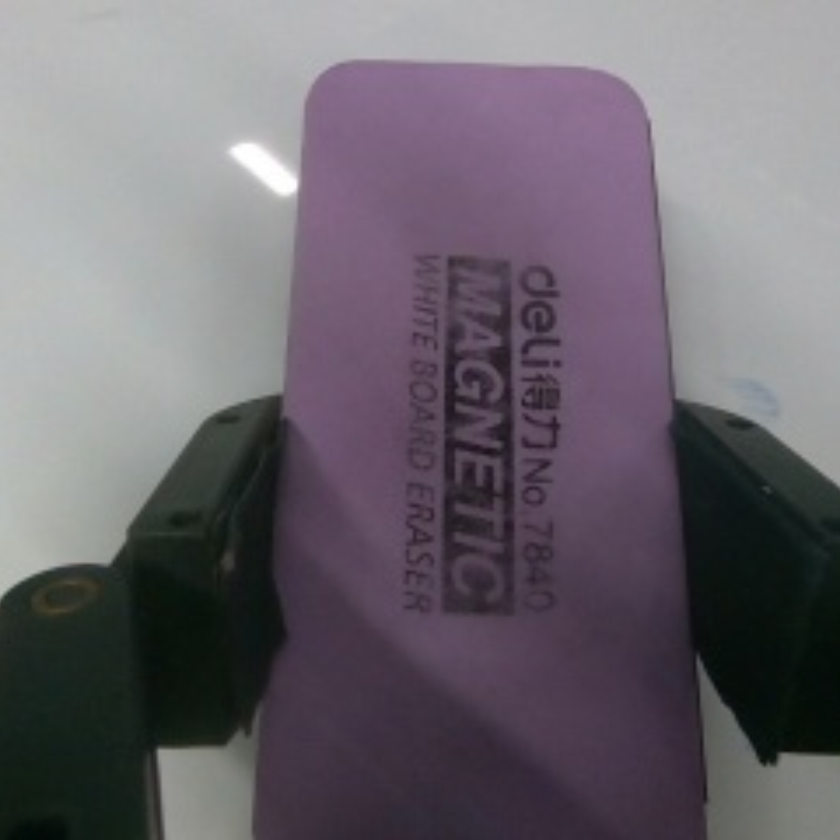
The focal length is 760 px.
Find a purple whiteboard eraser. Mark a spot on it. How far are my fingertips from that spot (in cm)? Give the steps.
Where the fingertips would meet: pixel (457, 463), depth: about 11.2 cm
Purple whiteboard eraser: pixel (477, 715), depth: about 7.8 cm
Ahead = object depth - fingertip depth = 7.8 - 11.2 = -3.4 cm
Right of the fingertips: about -0.1 cm
Down from the fingertips: about 2.4 cm
Total distance = sqrt(ahead^2 + right^2 + down^2) = sqrt((-3.4)^2 + (-0.1)^2 + 2.4^2) = 4.2 cm
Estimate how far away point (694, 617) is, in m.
0.083
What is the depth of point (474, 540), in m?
0.082
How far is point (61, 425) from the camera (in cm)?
12.6
